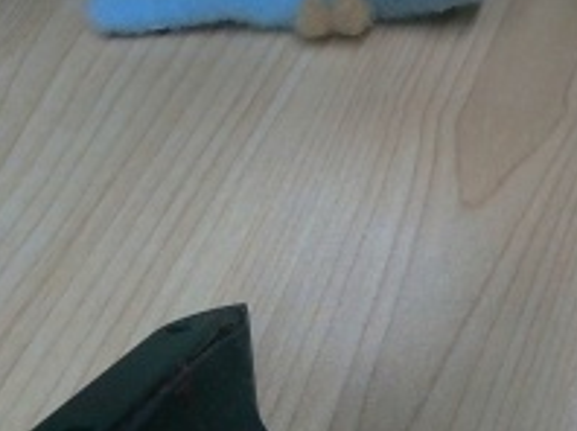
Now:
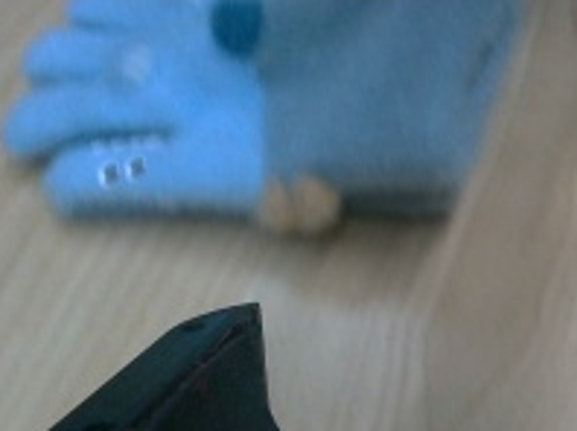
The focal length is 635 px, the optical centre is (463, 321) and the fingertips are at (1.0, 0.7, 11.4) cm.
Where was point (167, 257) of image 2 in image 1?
[205, 61]
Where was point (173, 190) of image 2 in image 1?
out of view
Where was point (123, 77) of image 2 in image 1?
out of view
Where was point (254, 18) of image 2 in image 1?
out of view
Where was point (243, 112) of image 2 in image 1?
out of view
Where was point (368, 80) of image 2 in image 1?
out of view
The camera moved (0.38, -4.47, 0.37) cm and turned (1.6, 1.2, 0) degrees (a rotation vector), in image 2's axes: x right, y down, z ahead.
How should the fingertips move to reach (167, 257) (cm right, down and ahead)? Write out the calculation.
Same point in image 1: (205, 61)
Lens distortion: small
Without the rotation = (205, 61) rotated by (-1.6, -1.2, 0) degrees = (192, 79)
Shift in y = 79 − 257 = -178 px
Pixels from centre = 79 − 321 = -242 px
Depth = (focal length × move down − pixels from centre × move ahead) ÷ shift = (635 × (-4.47) − (-242) × 0.37) ÷ (-178) = (-2838.45 − (-89.54)) ÷ (-178) = -2748.91 ÷ (-178) = 15.4 cm
Right of the camera = (x − centre x) × depth ÷ focal length = (167 − 463) × 15.4 ÷ 635 = -7.2 cm
Down from the camera = (y − centre y) × depth ÷ focal length = (257 − 321) × 15.4 ÷ 635 = -1.6 cm
From the fingertips = (right, down, depth) − fingertips = (-7.2, -1.6, 15.4) − (1.0, 0.7, 11.4) = (-8.2, -2.3, 4.0) cm
Is that point where the fingertips would close? no
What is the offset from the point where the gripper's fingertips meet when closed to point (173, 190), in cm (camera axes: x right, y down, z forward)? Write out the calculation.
Same point in image 1: out of view, so can't triangulate
Depth by eye ≈ 15.2 cm
Right of the camera = (x − centre x) × depth ÷ focal length = (173 − 463) × 15.2 ÷ 635 = -6.9 cm
Down from the camera = (y − centre y) × depth ÷ focal length = (190 − 321) × 15.2 ÷ 635 = -3.1 cm
From the fingertips = (right, down, depth) − fingertips = (-6.9, -3.1, 15.2) − (1.0, 0.7, 11.4) = (-7.9, -3.8, 3.8) cm
Is that point where the fingertips would close? no
